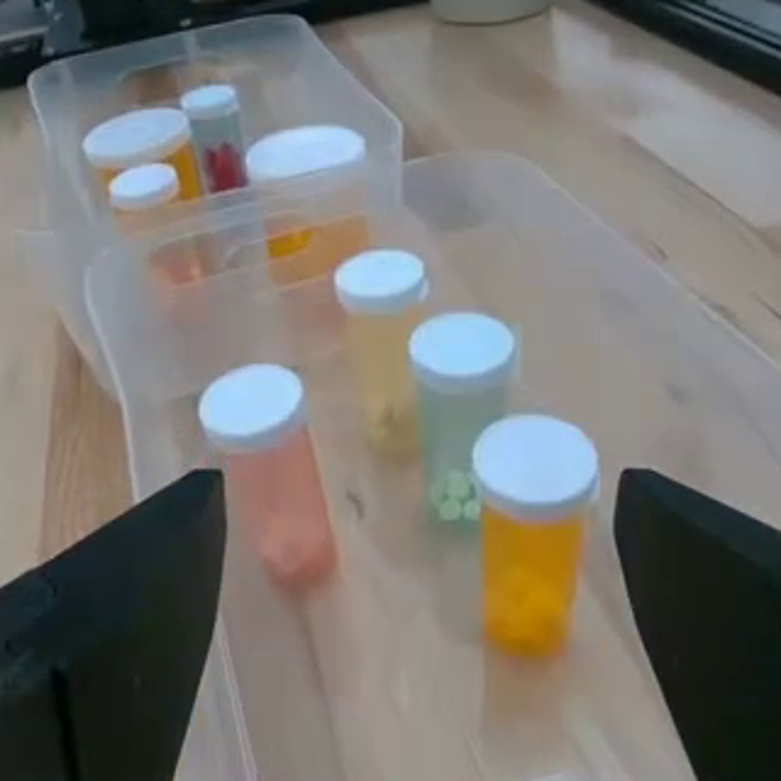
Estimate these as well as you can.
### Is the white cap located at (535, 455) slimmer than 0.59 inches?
nope

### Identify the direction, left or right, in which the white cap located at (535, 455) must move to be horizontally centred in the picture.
left

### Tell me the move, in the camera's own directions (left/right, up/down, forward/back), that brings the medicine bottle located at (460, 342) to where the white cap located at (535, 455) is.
0.4 inches right, 1.0 inches down, 1.4 inches back

